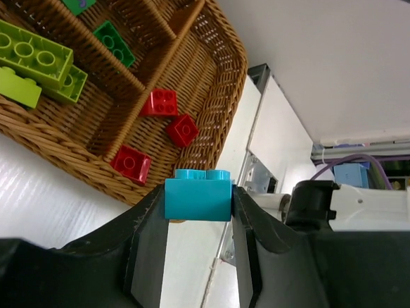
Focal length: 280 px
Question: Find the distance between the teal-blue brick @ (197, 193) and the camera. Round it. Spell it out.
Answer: thirteen centimetres

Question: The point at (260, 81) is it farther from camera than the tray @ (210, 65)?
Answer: yes

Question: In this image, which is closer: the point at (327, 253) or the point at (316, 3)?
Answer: the point at (327, 253)

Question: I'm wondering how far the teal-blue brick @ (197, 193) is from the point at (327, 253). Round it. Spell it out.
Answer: ten centimetres

